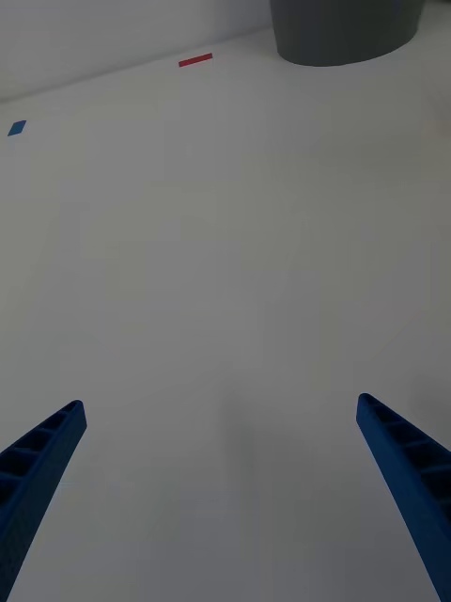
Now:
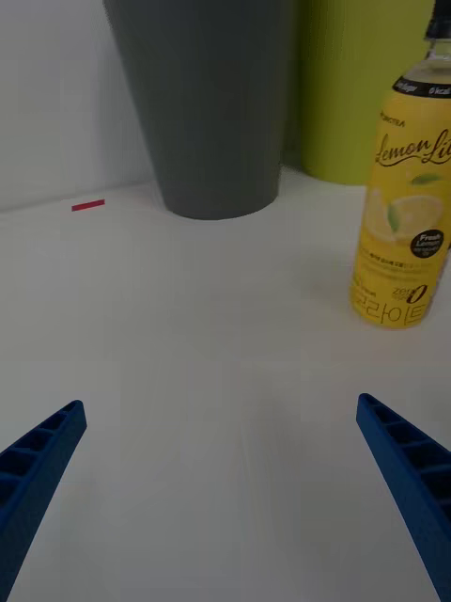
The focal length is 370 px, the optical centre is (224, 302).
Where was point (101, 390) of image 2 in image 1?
[222, 221]
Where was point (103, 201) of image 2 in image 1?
[211, 55]
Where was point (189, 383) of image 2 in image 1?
[310, 216]
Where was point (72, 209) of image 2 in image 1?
[179, 65]
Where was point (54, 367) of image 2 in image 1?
[175, 201]
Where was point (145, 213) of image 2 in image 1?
[255, 63]
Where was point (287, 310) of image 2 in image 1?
[421, 152]
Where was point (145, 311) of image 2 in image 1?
[261, 155]
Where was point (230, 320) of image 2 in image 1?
[354, 161]
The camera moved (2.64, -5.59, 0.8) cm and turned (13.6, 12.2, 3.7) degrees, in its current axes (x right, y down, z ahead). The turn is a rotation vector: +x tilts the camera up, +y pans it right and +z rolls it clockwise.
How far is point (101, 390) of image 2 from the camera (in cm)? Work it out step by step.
In image 1: (222, 221)
Lens distortion: small
With the camera's turn undone = (222, 221) rotated by (-13.6, -12.2, -3.7) degrees = (140, 312)
Shift in y = 312 - 390 = -78 px
Pixels from centre = 312 - 302 = 10 px
Depth = (focal length · move down - pixels from centre · move ahead) / shift = (370 · (-5.59) - 10 · 0.8) / (-78) = (-2068.3 - 8) / (-78) = -2076.3 / (-78) = 26.6 cm
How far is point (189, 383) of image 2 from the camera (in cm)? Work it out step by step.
In image 1: (310, 216)
Lens distortion: small
With the camera's turn undone = (310, 216) rotated by (-13.6, -12.2, -3.7) degrees = (226, 304)
Shift in y = 304 - 383 = -79 px
Pixels from centre = 304 - 302 = 2 px
Depth = (focal length · move down - pixels from centre · move ahead) / shift = (370 · (-5.59) - 2 · 0.8) / (-79) = (-2068.3 - 1.6) / (-79) = -2069.9 / (-79) = 26.2 cm
